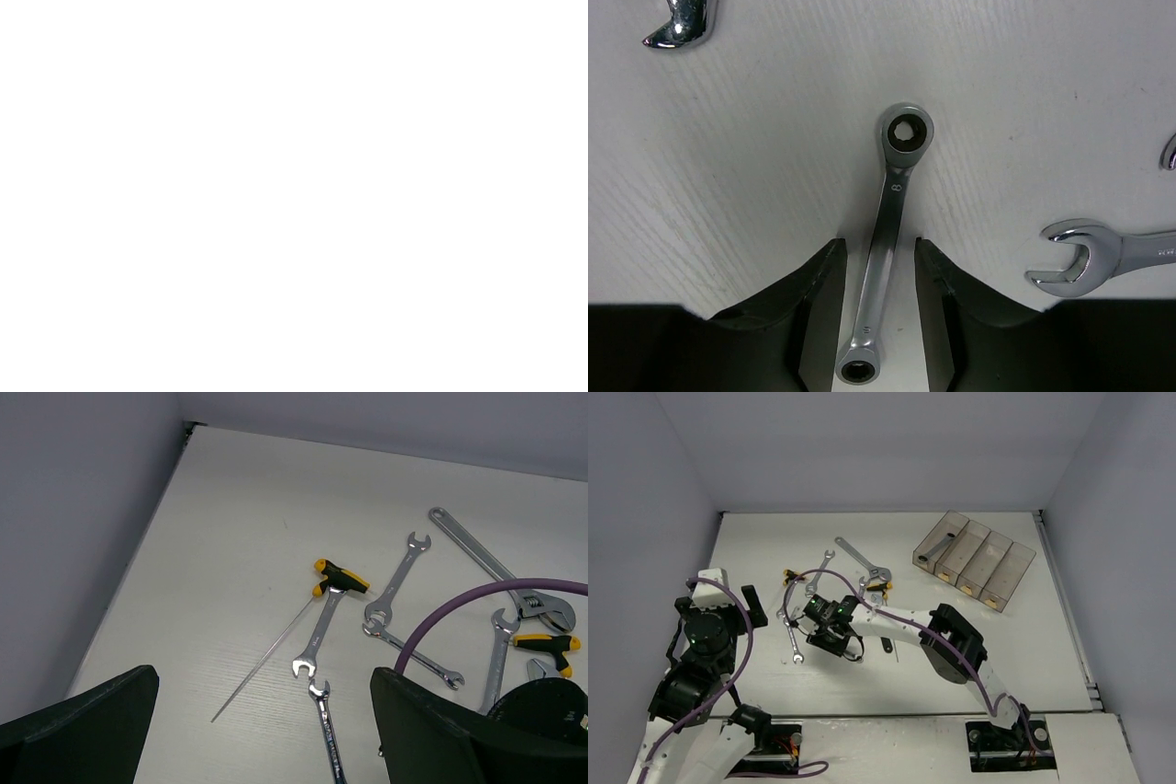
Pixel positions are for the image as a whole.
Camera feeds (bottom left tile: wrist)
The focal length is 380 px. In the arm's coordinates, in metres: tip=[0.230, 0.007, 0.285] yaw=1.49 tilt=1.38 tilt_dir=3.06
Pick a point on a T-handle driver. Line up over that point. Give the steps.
T-handle driver: at (339, 577)
Where the gripper would land: (269, 773)
Error right in the picture ≈ 0.085 m
Error up in the picture ≈ 0.235 m
Picture right, in the arm's axes = (cos(yaw), sin(yaw)) = (cos(1.49), sin(1.49)) = (0.081, 0.997)
Picture up, in the arm's axes = (-sin(yaw), cos(yaw)) = (-0.997, 0.081)
Move = error right × picture right + error up × picture up = 0.085 × (0.081, 0.997) + 0.235 × (-0.997, 0.081) = (-0.227, 0.104) m
Goal = tip + move = (0.230, 0.007) + (-0.227, 0.104) = (0.003, 0.111) m
Length of the move = √((-0.227)² + 0.104²) = 0.250 m
Already lined up (within 0.02 m)? 0.250 ≥ 0.02, so no
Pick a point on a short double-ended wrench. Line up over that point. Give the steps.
Short double-ended wrench: at (330, 746)
Where the gripper would land: (269, 773)
Error right in the picture ≈ 0.065 m
Error up in the picture ≈ 0.028 m
Picture right, in the arm's axes = (cos(yaw), sin(yaw)) = (cos(1.49), sin(1.49)) = (0.081, 0.997)
Picture up, in the arm's axes = (-sin(yaw), cos(yaw)) = (-0.997, 0.081)
Move = error right × picture right + error up × picture up = 0.065 × (0.081, 0.997) + 0.028 × (-0.997, 0.081) = (-0.023, 0.067) m
Goal = tip + move = (0.230, 0.007) + (-0.023, 0.067) = (0.207, 0.074) m
Length of the move = √((-0.023)² + 0.067²) = 0.071 m
Already lined up (within 0.02 m)? 0.071 ≥ 0.02, so no
